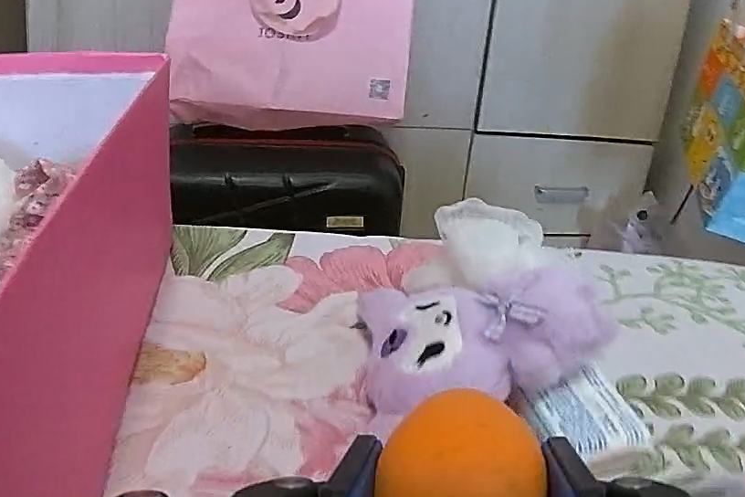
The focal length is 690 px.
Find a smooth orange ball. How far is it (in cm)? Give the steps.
Location: (459, 470)
Edges: (375, 487), (546, 487)
Span in pixels = 546 − 375 = 171 px
Actual span ≈ 3.4 cm
Depth = focal length × actual span / span in pixels = 690 × 3.4 / 171 = 13.7 cm
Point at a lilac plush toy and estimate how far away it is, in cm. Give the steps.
Location: (530, 329)
Edges: (366, 367), (613, 321)
Span in pixels = √((613 − 366)² + (367 − 321)²) = 251 px
Actual span ≈ 10.2 cm
Depth = focal length × actual span / span in pixels = 690 × 10.2 / 251 = 28.0 cm
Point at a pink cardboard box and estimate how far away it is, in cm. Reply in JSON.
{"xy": [8, 453], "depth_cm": 13.2}
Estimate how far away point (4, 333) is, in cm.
13.2
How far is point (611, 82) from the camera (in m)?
1.082
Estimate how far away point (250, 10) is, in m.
0.782
